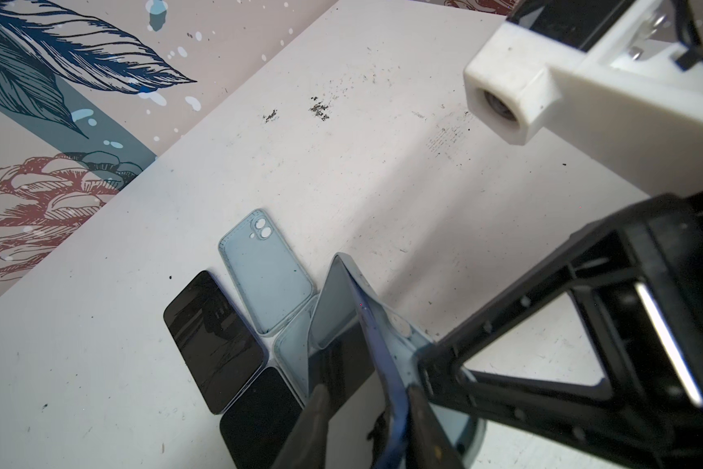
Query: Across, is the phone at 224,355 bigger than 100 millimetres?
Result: No
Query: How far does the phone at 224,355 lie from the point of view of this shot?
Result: 0.287 metres, roughly.
